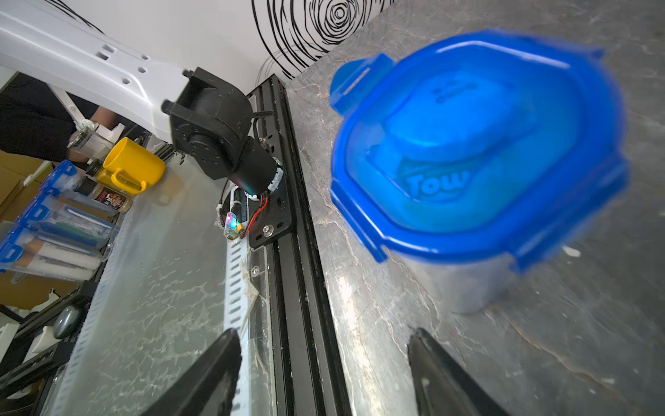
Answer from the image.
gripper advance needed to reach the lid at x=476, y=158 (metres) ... 0.009
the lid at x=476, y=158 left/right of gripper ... right
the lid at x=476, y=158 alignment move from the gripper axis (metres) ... 0.046 to the right and 0.068 up
